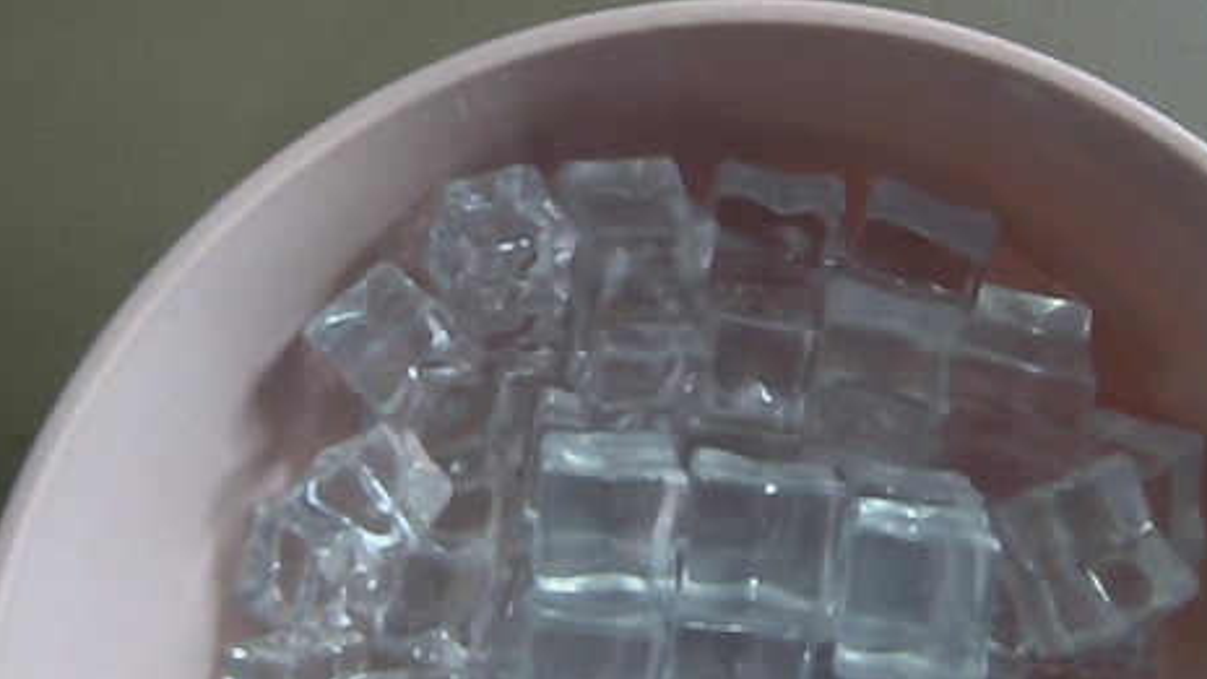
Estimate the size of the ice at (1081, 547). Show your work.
Actual span ~ 2.7 cm
Edges: (1052, 482), (1123, 638)
Apparent span = sqrt((1123 - 1052)**2 + (638 - 482)**2) = 171 px
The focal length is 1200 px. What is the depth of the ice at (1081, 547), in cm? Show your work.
Depth = focal length * actual span / apparent span = 1200 * 2.7 / 171 = 18.9 cm
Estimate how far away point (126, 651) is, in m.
0.180
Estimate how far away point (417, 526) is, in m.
0.201
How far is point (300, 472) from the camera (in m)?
0.204
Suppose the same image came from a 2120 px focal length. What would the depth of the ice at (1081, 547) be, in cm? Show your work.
Depth = focal length * actual span / apparent span = 2120 * 2.7 / 171 = 33.5 cm
